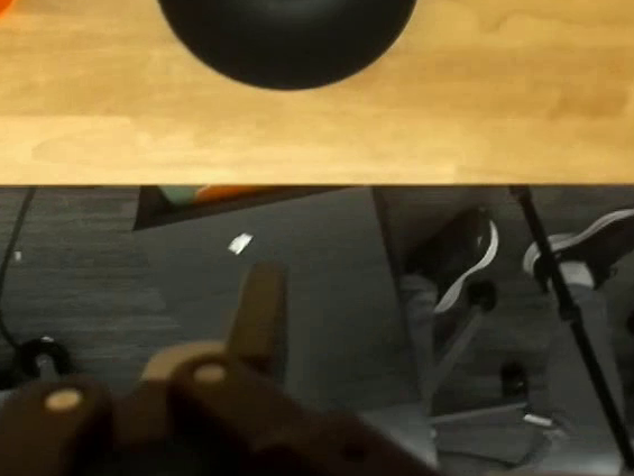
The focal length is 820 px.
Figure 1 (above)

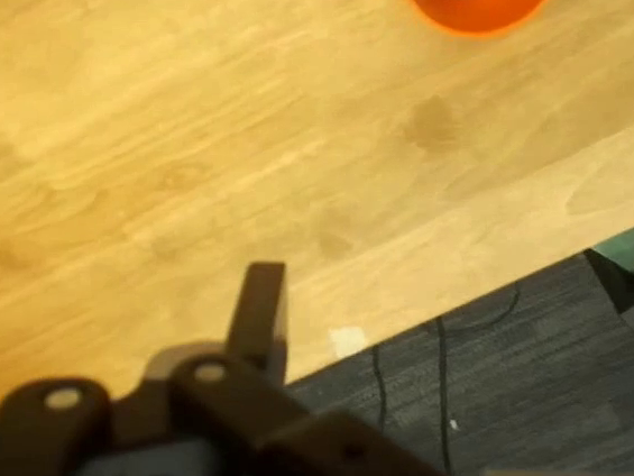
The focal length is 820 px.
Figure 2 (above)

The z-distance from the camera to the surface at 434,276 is 0.553 metres.
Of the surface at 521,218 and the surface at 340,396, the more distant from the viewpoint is the surface at 340,396.
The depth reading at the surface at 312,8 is 0.464 metres.
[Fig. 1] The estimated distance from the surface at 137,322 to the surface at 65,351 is 0.202 metres.
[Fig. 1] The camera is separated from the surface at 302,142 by 0.689 metres.
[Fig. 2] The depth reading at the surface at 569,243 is 0.540 metres.
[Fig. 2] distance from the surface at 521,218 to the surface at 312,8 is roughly 0.192 metres
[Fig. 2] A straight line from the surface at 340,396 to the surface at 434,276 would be 1.121 metres long.
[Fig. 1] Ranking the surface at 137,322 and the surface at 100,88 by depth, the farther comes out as the surface at 137,322.
